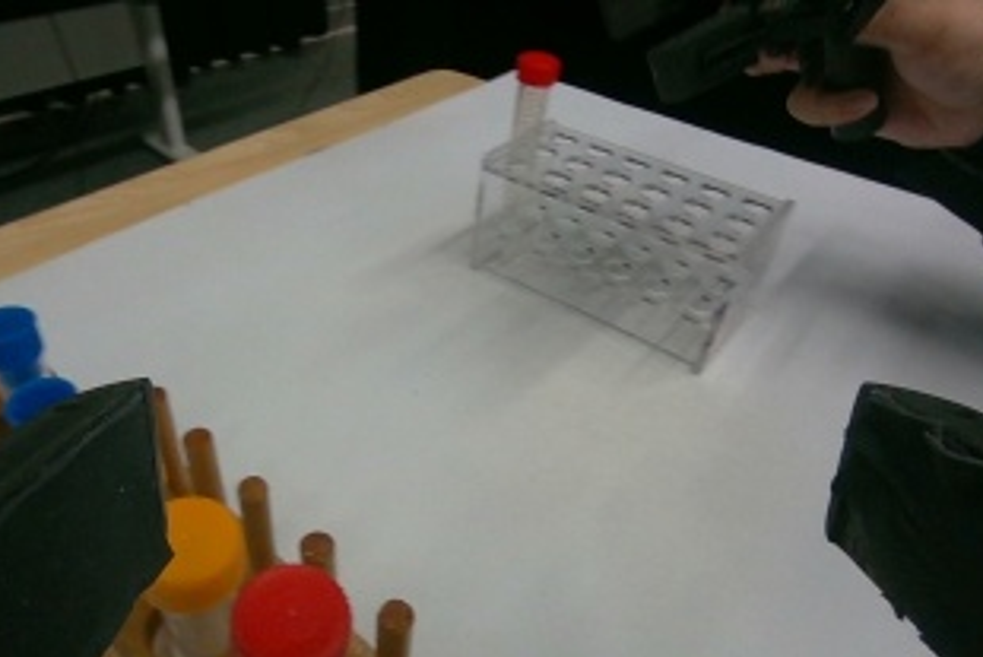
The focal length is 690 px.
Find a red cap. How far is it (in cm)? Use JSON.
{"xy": [293, 610], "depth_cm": 11.8}
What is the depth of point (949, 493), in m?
0.070
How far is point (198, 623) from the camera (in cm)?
14.0
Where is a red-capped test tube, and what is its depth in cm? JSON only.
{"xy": [537, 61], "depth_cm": 35.4}
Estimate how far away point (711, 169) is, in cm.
55.8
